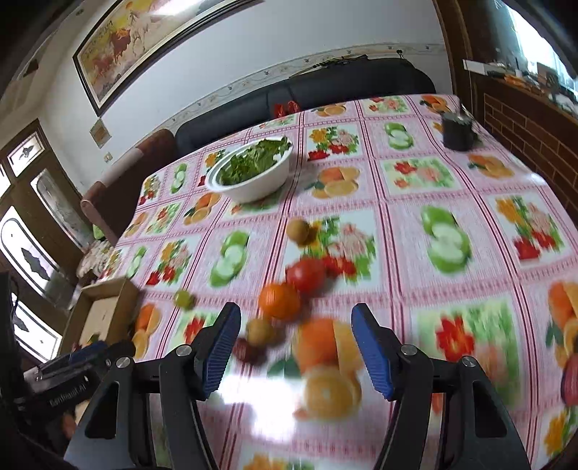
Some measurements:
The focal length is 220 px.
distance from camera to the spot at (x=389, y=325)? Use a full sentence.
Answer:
From where the picture was taken, the spot at (x=389, y=325) is about 15.7 centimetres away.
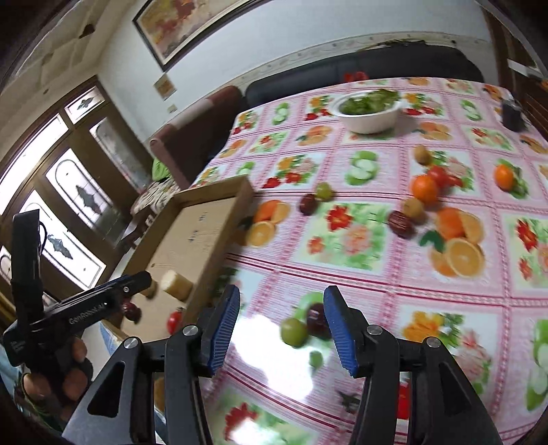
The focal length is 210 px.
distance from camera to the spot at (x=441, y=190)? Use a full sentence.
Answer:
From where the picture was taken, the spot at (x=441, y=190) is about 19.8 centimetres away.
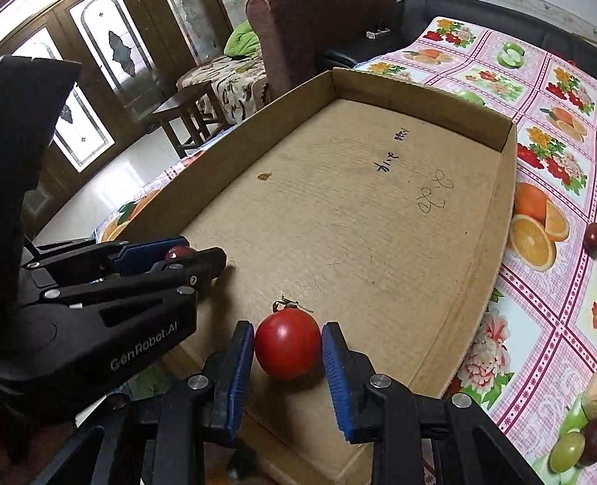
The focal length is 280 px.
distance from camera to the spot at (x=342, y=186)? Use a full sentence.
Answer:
From where the picture was taken, the spot at (x=342, y=186) is about 20.2 centimetres away.
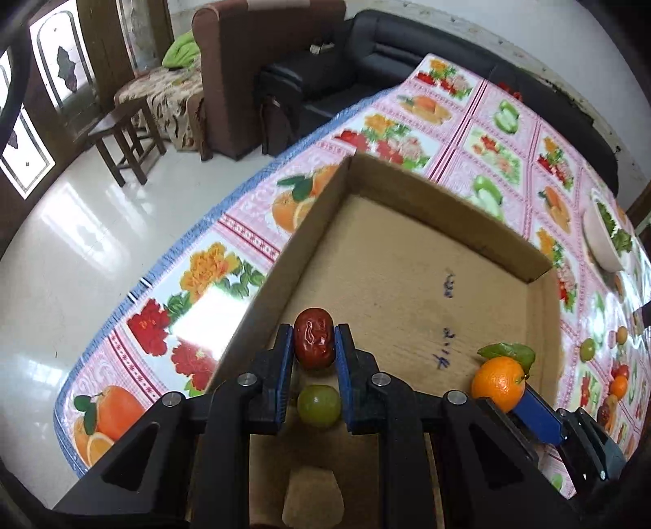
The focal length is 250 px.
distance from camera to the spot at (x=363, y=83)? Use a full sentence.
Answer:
From where the picture was taken, the spot at (x=363, y=83) is about 106.2 centimetres away.
